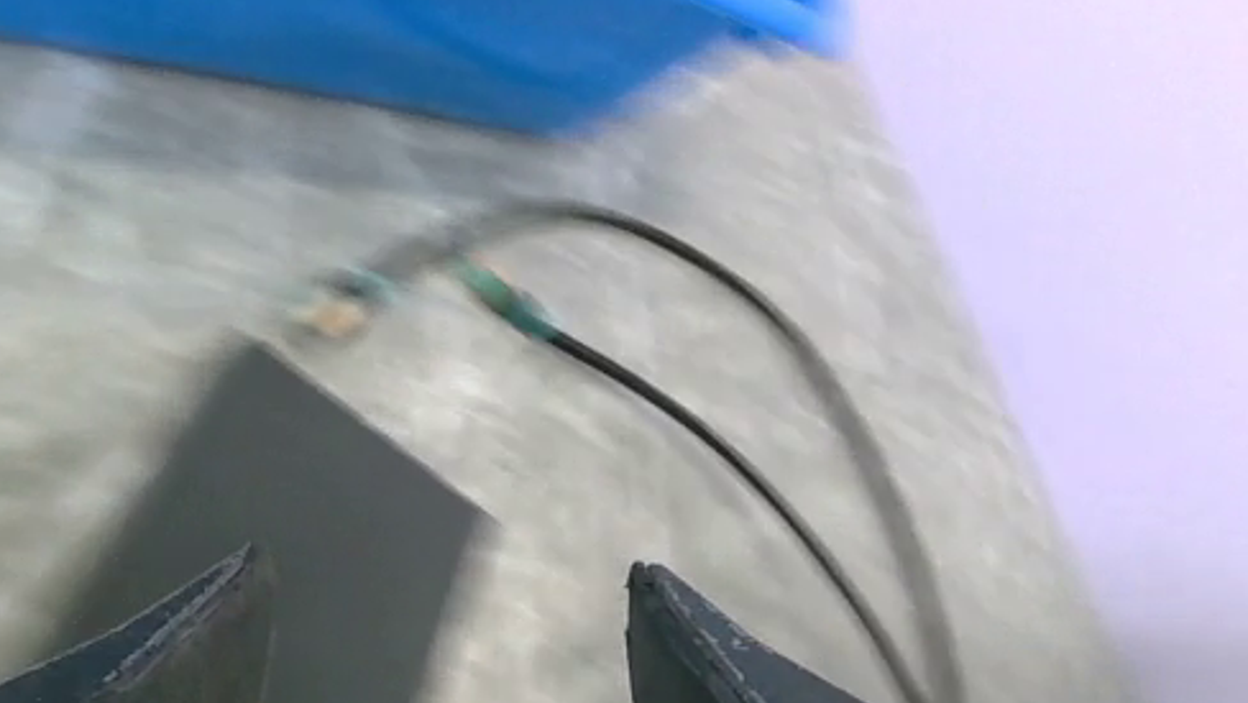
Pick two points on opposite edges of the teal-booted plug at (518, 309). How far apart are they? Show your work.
Actual size ≈ 4.8 cm
Endpoints: (459, 267), (554, 335)
Size in the image = √((554 − 459)² + (335 − 267)²) = 117 px
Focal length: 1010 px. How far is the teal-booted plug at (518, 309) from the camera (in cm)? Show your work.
Distance from the camera = focal length × actual size ÷ size in the image = 1010 × 4.8 ÷ 117 = 41.4 cm
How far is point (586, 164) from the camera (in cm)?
48.1
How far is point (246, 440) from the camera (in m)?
0.27
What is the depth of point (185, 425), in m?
0.27
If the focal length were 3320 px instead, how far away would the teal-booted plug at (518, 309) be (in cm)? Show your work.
Distance from the camera = focal length × actual size ÷ size in the image = 3320 × 4.8 ÷ 117 = 136.2 cm
